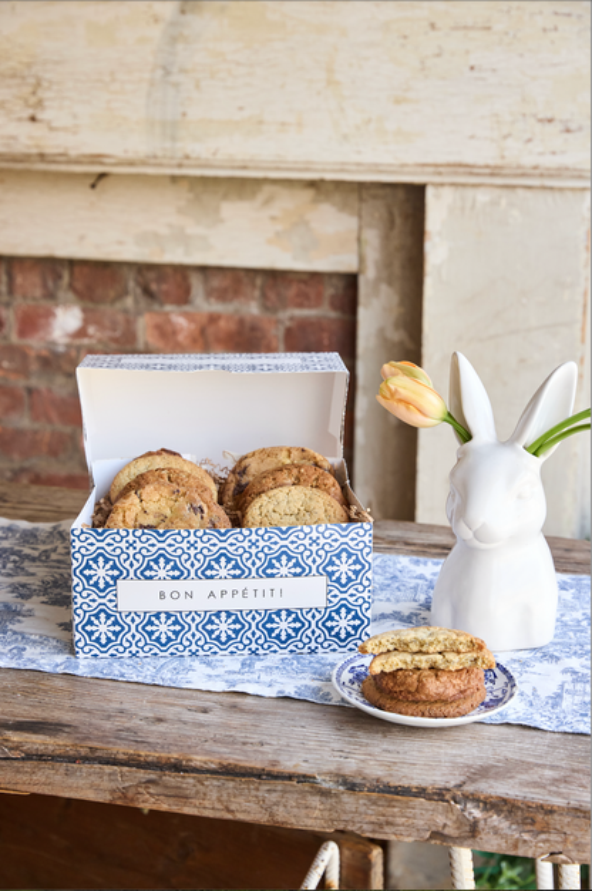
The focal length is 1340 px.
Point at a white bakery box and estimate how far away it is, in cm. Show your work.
Location: (217, 561)
Edge pixels: (197, 356), (234, 652)
Size in pixels = sqrt((234 - 197)^2 + (652 - 356)^2) = 298 px
True size ≈ 21.2 cm
Depth = focal length * true size / size in pixels = 1340 * 21.2 / 298 = 95.3 cm
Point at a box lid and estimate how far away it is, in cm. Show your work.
Location: (211, 404)
Edge pixels: (83, 407), (345, 402)
Size in pixels = sqrt((345 - 83)^2 + (407 - 402)^2) = 262 px
True size ≈ 22.6 cm
Depth = focal length * true size / size in pixels = 1340 * 22.6 / 262 = 115.6 cm
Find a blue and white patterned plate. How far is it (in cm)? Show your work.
Location: (487, 708)
Edge pixels: (333, 685), (510, 700)
Size in pixels = sqrt((510 - 333)^2 + (700 - 685)^2) = 178 px
True size ≈ 12.0 cm
Depth = focal length * true size / size in pixels = 1340 * 12.0 / 178 = 90.3 cm
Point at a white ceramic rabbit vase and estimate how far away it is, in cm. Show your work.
Location: (500, 518)
Edge pixels: (468, 362), (494, 649)
Size in pixels = sqrt((494 - 468)^2 + (649 - 362)^2) = 288 px
True size ≈ 20.5 cm
Depth = focal length * true size / size in pixels = 1340 * 20.5 / 288 = 95.4 cm
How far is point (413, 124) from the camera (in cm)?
143.2
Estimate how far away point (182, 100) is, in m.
1.46
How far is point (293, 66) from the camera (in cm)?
143.3
